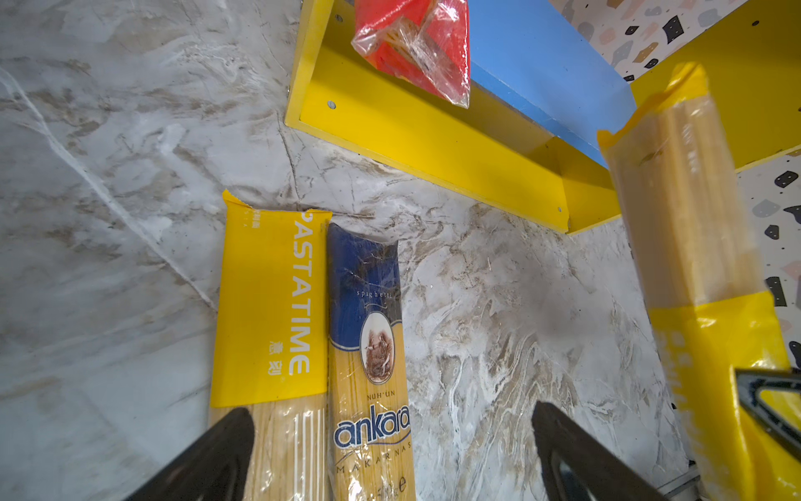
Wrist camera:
In the left-right direction, how far is the yellow PASTATIME bag at x=271, y=345 from the fingers in millimetres? A rough figure will do. Digits only. Use signs: + is right. -88
Compute the distance along the gripper's forward axis from the finger tips to the yellow PASTATIME bag at x=271, y=345. Give it in millimetres. A rough figure will do. Digits only. 98
